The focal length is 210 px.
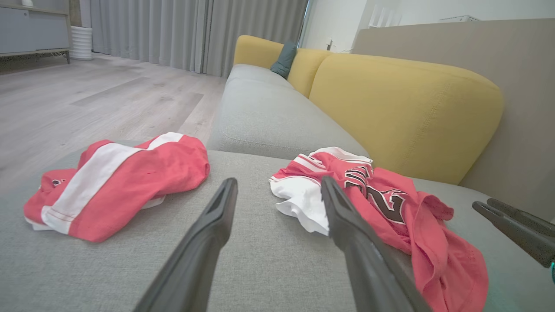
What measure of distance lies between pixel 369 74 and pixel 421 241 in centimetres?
85.7

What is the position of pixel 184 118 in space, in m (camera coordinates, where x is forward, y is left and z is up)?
(1.539, 0.676, 0.344)

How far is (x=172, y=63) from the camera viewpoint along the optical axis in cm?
325.6

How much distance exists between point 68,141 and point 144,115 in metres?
0.521

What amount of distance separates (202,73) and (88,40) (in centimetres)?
143.7

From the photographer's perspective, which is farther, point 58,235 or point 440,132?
point 440,132

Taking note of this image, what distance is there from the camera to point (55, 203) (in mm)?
206

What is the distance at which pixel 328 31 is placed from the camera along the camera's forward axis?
7.295 feet

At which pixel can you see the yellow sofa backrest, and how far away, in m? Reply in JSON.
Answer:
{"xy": [403, 108], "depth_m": 0.699}

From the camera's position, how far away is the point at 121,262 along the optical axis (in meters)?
0.196

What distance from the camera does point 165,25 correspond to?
3.009m

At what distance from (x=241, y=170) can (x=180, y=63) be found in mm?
3601

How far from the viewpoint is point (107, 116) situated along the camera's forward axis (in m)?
1.296

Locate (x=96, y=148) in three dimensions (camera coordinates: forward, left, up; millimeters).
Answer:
(247, 216, 21)

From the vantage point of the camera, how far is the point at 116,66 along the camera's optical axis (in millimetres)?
2516

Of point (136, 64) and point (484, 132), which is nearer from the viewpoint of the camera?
point (484, 132)

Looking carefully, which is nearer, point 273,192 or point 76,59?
point 273,192

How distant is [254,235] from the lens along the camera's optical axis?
255mm
